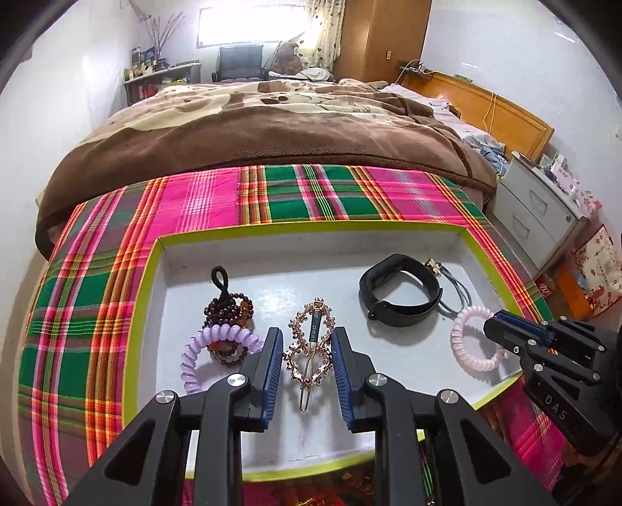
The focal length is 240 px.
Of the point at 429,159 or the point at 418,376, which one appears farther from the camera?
the point at 429,159

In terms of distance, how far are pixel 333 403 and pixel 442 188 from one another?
34.8cm

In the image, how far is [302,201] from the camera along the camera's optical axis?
24.3 centimetres

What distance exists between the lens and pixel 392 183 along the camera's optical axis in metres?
0.298

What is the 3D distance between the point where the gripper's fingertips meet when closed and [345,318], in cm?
4.0

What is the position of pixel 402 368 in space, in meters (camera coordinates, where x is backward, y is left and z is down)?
(-0.140, -0.062, 0.063)

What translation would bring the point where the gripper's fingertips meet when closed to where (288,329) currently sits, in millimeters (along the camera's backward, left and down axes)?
(-21, 12, 2)

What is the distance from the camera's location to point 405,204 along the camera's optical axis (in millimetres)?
269

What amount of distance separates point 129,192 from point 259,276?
8.98 inches

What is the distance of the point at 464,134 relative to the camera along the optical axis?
886 millimetres

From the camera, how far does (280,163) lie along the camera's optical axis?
534 mm

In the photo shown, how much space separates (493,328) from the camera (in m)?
0.140

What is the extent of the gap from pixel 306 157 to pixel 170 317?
0.519 metres

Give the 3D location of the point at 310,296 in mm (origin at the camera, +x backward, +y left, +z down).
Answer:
(-169, -2, 17)

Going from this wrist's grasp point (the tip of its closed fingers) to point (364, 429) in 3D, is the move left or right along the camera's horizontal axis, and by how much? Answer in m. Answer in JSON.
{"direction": "right", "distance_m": 0.018}

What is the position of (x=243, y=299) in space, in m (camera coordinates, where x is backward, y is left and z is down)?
(-0.146, 0.040, 0.017)

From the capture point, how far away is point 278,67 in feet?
5.742

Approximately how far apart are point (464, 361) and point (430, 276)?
0.074 m

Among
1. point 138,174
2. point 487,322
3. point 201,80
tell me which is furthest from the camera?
point 201,80

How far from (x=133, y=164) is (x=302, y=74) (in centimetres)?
222.1

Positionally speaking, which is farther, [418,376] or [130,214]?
[130,214]

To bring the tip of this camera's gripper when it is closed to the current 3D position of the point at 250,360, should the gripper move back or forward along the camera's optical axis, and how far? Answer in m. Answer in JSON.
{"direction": "back", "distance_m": 0.040}

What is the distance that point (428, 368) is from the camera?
0.140m

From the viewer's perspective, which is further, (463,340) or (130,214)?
(130,214)

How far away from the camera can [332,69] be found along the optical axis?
1.922m

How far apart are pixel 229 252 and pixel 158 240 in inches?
2.19

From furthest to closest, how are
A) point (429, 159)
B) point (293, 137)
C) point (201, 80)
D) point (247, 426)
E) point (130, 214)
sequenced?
1. point (201, 80)
2. point (429, 159)
3. point (293, 137)
4. point (130, 214)
5. point (247, 426)
